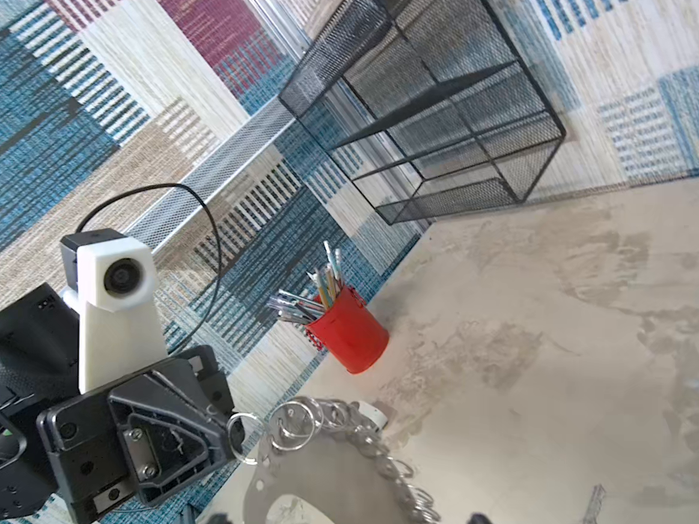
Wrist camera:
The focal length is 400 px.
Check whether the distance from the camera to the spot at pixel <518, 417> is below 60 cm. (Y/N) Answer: Y
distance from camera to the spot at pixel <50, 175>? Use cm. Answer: 65.7 cm.
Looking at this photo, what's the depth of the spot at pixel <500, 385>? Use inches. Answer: 16.9 in.
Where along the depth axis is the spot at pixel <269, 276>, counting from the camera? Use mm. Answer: The camera is 807 mm from the spot at pixel <269, 276>.
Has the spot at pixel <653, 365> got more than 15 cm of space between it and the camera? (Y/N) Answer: Y
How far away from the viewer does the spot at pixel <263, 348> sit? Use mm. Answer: About 799 mm.
